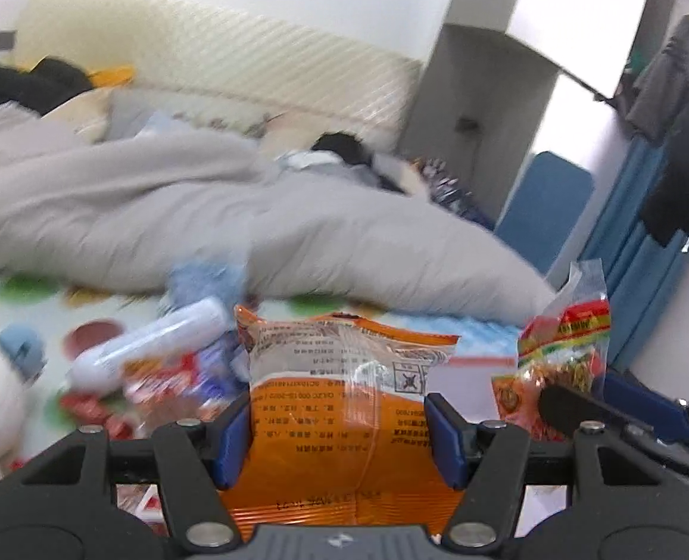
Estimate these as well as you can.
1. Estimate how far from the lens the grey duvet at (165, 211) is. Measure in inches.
27.6
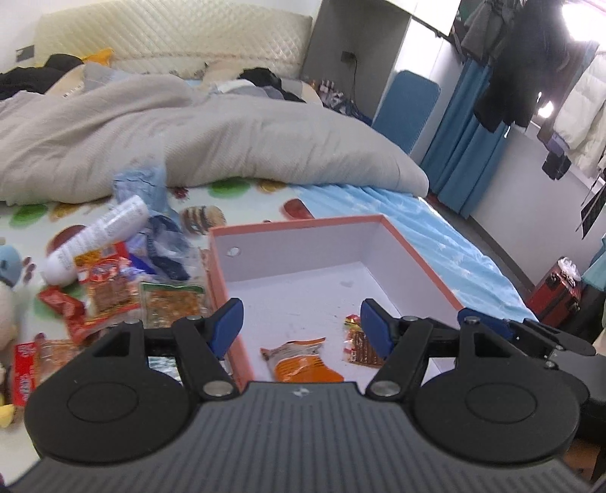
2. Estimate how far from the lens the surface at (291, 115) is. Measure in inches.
32.1
